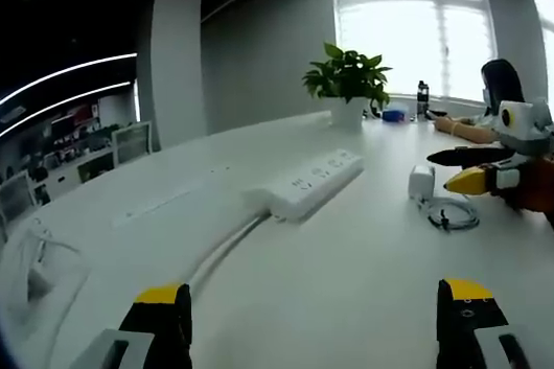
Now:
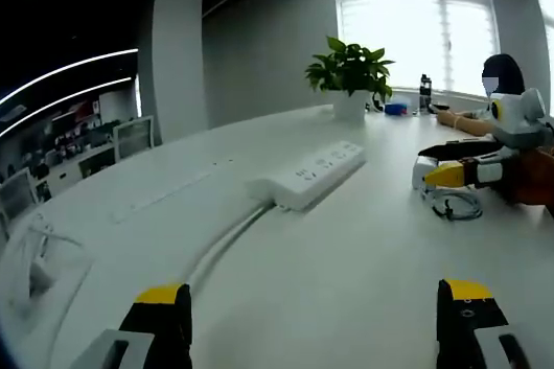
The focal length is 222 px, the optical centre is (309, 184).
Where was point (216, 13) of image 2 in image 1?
[215, 18]
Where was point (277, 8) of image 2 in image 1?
[276, 14]
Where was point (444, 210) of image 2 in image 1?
[440, 220]
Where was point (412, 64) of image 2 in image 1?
[409, 70]
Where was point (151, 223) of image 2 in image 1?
[149, 230]
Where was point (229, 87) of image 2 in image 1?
[227, 92]
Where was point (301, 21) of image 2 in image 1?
[299, 27]
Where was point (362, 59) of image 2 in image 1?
[359, 65]
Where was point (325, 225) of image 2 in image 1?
[322, 234]
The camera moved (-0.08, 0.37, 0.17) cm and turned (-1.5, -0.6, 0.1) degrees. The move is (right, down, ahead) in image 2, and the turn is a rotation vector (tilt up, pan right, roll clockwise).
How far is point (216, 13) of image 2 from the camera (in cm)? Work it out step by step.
In image 1: (215, 18)
Lens distortion: too large to triangulate
Depth ~ 253.7 cm
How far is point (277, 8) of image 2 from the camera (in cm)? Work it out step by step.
In image 1: (276, 14)
Lens distortion: too large to triangulate
Depth ~ 216.4 cm
